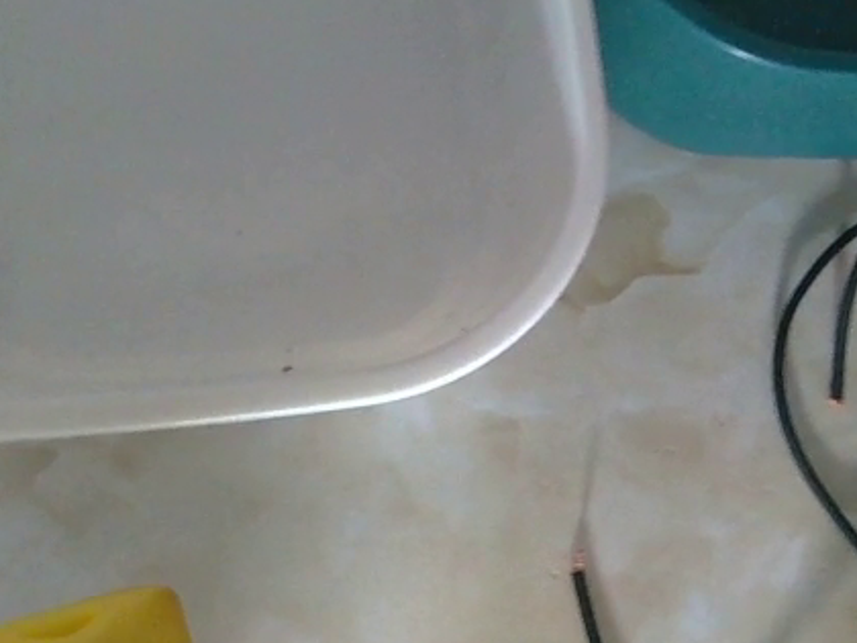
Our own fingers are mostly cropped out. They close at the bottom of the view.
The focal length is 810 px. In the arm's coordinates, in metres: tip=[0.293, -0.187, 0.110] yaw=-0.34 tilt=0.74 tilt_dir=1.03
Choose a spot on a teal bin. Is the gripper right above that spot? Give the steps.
Teal bin: pixel (835, 60)
Where the gripper would land: (451, 597)
Gap right in the picture ≈ 0.065 m
Gap up in the picture ≈ 0.103 m
Picture right, in the arm's axes = (cos(yaw), sin(yaw)) = (cos(-0.34), sin(-0.34)) = (0.943, -0.333)
Picture up, in the arm's axes = (-sin(yaw), cos(yaw)) = (0.333, 0.943)
Move = gap right * picture right + gap up * picture up = 0.065 * (0.943, -0.333) + 0.103 * (0.333, 0.943) = (0.096, 0.075) m
Target = tip + move = (0.293, -0.187) + (0.096, 0.075) = (0.389, -0.112) m
Distance to move = sqrt(0.096^2 + 0.075^2) = 0.122 m
Lined up (within 0.02 m)? 0.122 >= 0.02, so no
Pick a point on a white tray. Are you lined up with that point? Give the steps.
White tray: pixel (241, 119)
Where the gripper would land: (451, 597)
Gap right in the picture ≈ -0.058 m
Gap up in the picture ≈ 0.115 m
Picture right, in the arm's axes = (cos(yaw), sin(yaw)) = (cos(-0.34), sin(-0.34)) = (0.943, -0.333)
Picture up, in the arm's axes = (-sin(yaw), cos(yaw)) = (0.333, 0.943)
Move = gap right * picture right + gap up * picture up = -0.058 * (0.943, -0.333) + 0.115 * (0.333, 0.943) = (-0.016, 0.128) m
Target = tip + move = (0.293, -0.187) + (-0.016, 0.128) = (0.277, -0.059) m
Distance to move = sqrt((-0.016)^2 + 0.128^2) = 0.129 m
Lined up (within 0.02 m)? 0.129 >= 0.02, so no
